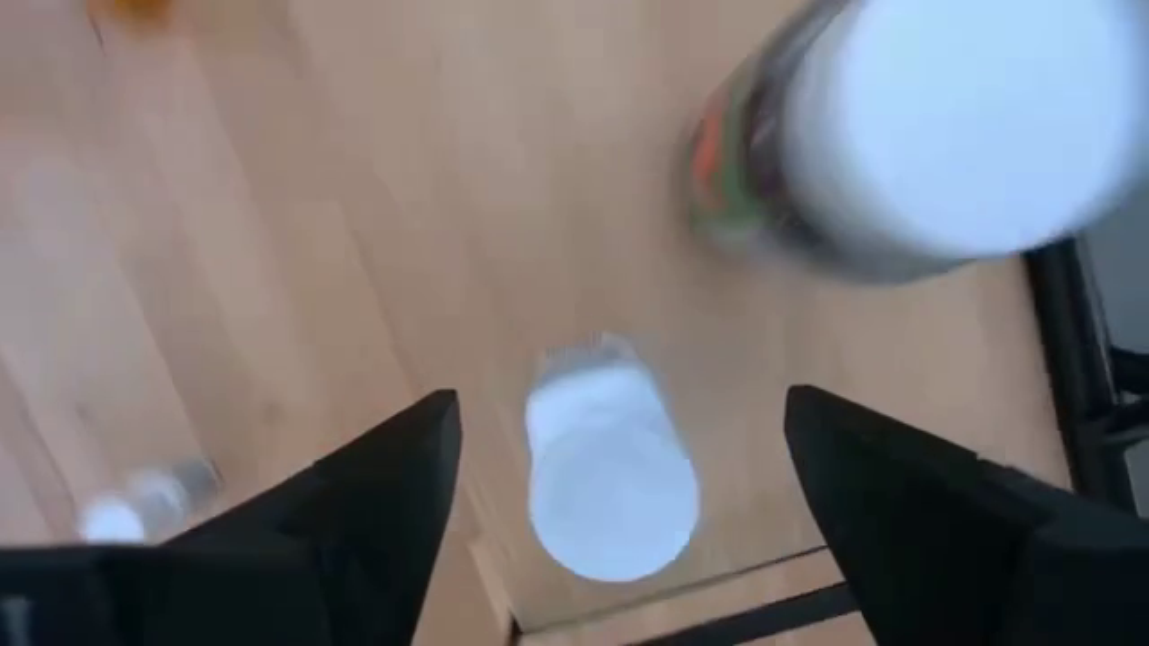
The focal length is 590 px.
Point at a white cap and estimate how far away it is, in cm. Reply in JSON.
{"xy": [611, 471], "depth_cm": 14.1}
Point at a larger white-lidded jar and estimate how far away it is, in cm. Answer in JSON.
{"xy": [934, 124], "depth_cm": 9.2}
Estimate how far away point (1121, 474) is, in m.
0.345
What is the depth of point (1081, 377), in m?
0.338
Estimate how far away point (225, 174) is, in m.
0.350
